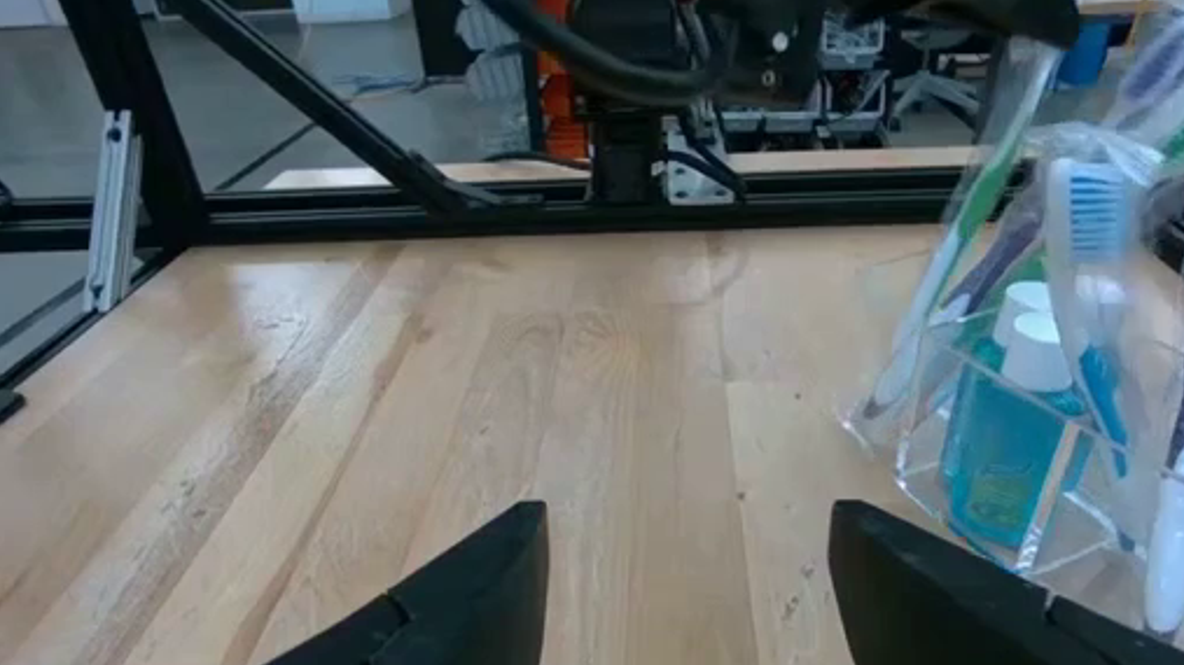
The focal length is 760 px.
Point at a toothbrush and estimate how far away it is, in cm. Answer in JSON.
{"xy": [989, 187], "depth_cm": 29.8}
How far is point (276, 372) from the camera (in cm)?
44.7
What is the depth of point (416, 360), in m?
0.449
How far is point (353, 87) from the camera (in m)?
3.852
